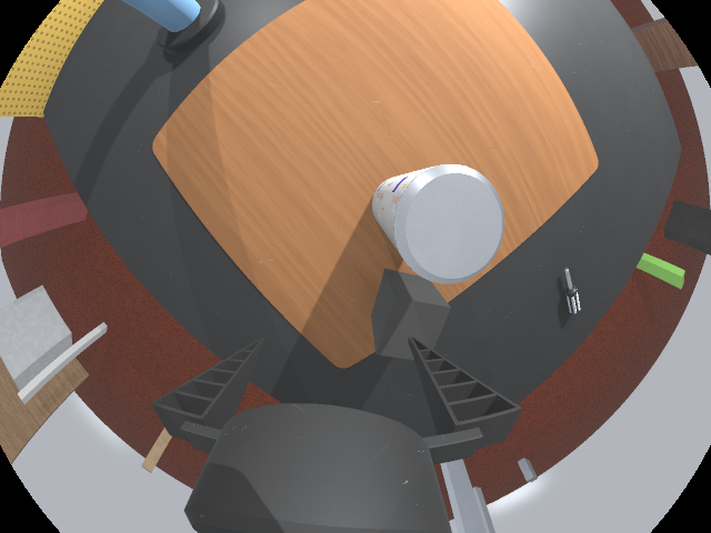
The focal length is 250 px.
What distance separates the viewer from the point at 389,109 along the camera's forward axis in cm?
19.4

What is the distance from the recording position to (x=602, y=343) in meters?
1.180

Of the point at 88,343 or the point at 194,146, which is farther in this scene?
the point at 88,343

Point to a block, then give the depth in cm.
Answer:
(407, 313), 18.3 cm

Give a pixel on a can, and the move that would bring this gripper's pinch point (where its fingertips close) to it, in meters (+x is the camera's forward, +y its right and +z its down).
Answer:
(441, 221), offset (-0.076, 0.049, -0.073)

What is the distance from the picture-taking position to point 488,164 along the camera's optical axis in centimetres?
20.9

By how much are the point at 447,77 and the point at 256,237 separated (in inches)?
9.85

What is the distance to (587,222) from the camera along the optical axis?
0.226 meters

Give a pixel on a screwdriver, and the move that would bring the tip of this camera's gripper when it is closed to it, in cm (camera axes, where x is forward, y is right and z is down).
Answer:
(571, 295), offset (7.0, 30.4, -1.5)

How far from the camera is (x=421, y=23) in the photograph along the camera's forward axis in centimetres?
16.0

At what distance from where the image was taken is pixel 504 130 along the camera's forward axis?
196 millimetres

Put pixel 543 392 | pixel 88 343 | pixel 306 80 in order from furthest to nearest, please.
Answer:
pixel 543 392 > pixel 88 343 > pixel 306 80

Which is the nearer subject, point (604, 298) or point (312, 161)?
point (312, 161)

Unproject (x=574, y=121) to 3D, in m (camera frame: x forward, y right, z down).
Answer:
(0.184, 0.275, -0.182)

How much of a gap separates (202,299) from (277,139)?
0.652 ft

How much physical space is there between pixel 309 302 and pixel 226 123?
0.206 m

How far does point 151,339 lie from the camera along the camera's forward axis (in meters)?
1.110

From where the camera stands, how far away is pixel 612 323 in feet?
3.696

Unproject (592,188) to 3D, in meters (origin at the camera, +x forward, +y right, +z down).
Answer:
(0.211, 0.318, -0.105)

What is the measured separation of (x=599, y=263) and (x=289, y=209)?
1.422 ft
